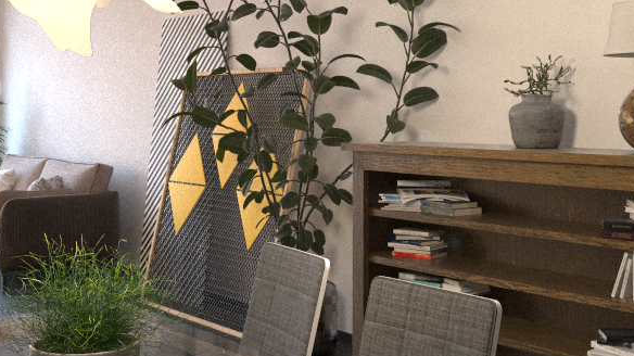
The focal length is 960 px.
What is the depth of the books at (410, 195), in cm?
478.0
